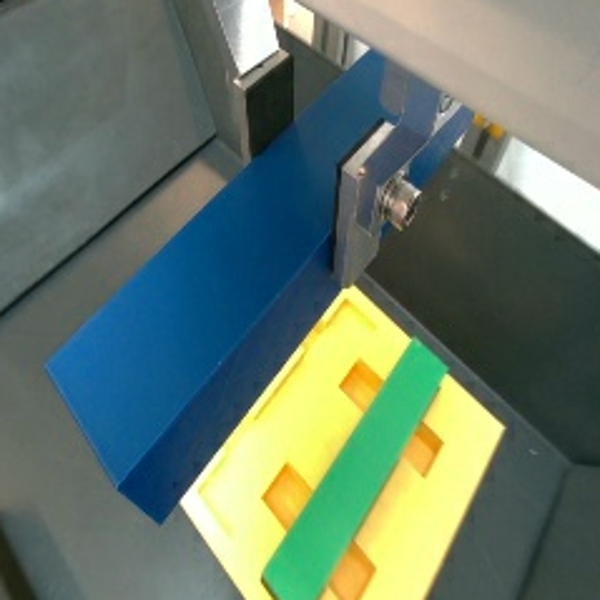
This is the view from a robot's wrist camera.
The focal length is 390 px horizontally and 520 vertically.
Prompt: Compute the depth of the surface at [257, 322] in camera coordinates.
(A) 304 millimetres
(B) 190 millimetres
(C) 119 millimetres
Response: C

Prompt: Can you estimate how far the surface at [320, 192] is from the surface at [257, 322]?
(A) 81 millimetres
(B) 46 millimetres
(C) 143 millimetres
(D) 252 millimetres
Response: B

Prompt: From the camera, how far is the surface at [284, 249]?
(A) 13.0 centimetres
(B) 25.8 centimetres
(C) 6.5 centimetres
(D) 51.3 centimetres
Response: A

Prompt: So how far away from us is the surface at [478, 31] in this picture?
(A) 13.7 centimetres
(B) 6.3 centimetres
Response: B

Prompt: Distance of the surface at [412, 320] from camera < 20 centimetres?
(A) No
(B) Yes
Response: A

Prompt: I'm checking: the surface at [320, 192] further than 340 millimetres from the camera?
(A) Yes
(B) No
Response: B

